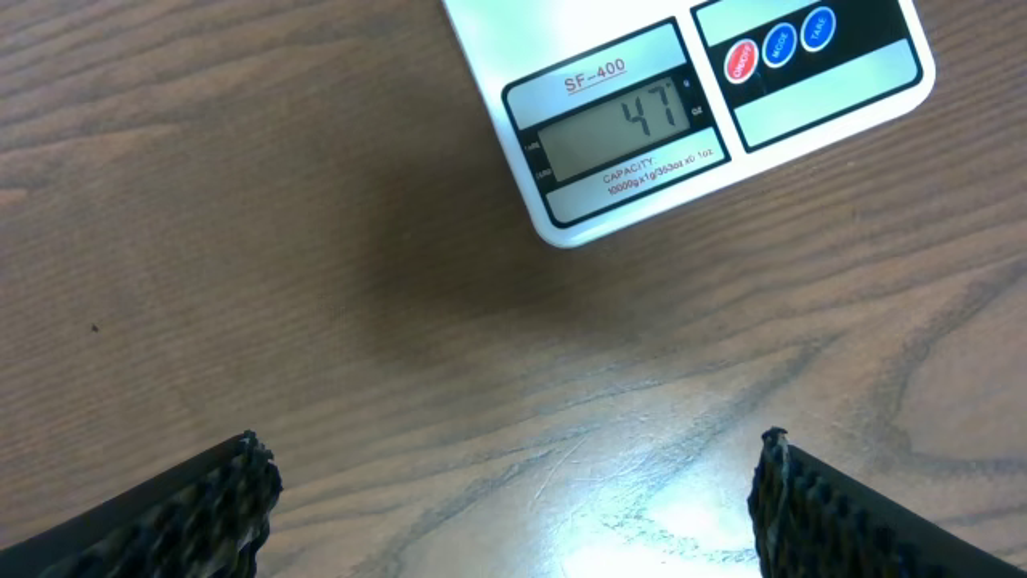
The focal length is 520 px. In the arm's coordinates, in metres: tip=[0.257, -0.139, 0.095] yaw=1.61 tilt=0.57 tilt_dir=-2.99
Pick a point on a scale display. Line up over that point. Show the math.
Scale display: pixel (625, 124)
Going straight down, the gripper lands at: (530, 407)
Error right in the image ≈ 0.034 m
Error up in the image ≈ 0.102 m
Image right, in the arm's axes = (cos(yaw), sin(yaw)) = (cos(1.61), sin(1.61)) = (-0.039, 0.999)
Image up, in the arm's axes = (-sin(yaw), cos(yaw)) = (-0.999, -0.039)
Move = error right × image right + error up × image up = 0.034 × (-0.039, 0.999) + 0.102 × (-0.999, -0.039) = (-0.103, 0.030) m
Target = tip + move = (0.257, -0.139) + (-0.103, 0.030) = (0.154, -0.109) m
Length of the move = √((-0.103)² + 0.030²) = 0.107 m
Lined up before the move (within 0.02 m)? 0.107 ≥ 0.02, so no
